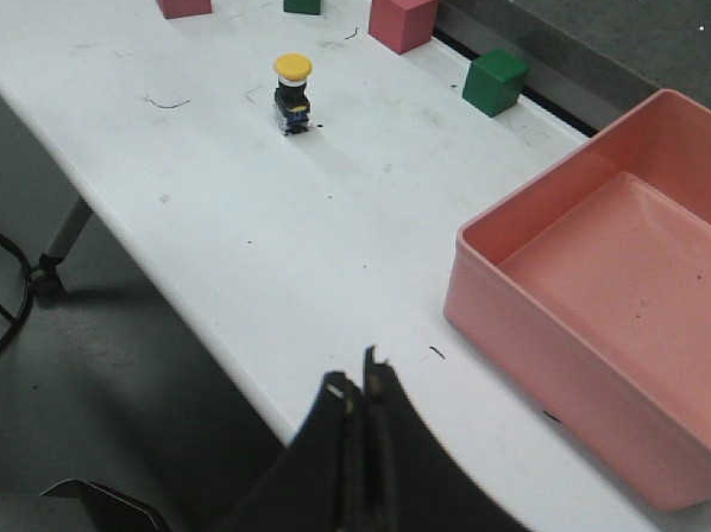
Question: Which object, the point at (144, 341) or the point at (334, 447), has more distance to the camera?
Answer: the point at (144, 341)

Question: Tell me how far into the scene the point at (105, 316) sits, measured from the camera.
Answer: 129.2 centimeters

Question: How far does the point at (104, 517) lie from the point of view of this shot?
Answer: 91.2 centimeters

Question: Find the distance between the point at (686, 11) and the camera.
Answer: 67.6 centimeters

Question: distance the point at (104, 517) and the point at (686, 11)
Answer: 105.1 centimeters

Question: Tell me how far it is between the point at (209, 420) and the point at (105, 316).
Answer: 34.7 centimeters

Question: Depth to the point at (382, 168), please.
Answer: 61.1 centimeters

